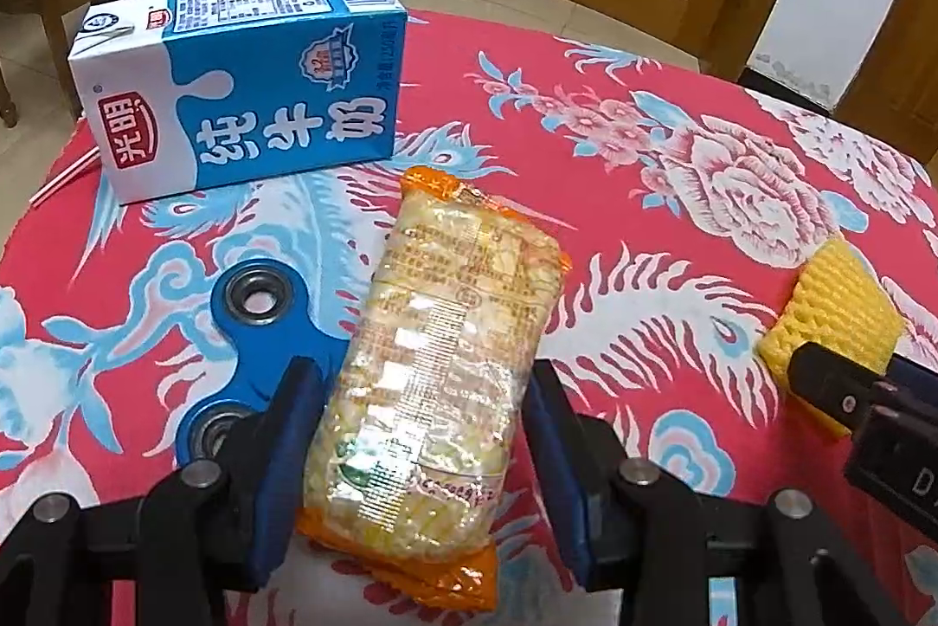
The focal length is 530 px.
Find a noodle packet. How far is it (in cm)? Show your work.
Pixel: (434, 356)
Endpoints: (342, 368), (520, 406)
Apparent span = √((520 − 342)² + (406 − 368)²) = 182 px
True span ≈ 3.8 cm
Distance from the camera = focal length × true span / apparent span = 530 × 3.8 / 182 = 11.1 cm
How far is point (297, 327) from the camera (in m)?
0.141
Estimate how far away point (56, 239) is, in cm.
15.6
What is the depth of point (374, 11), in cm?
15.5
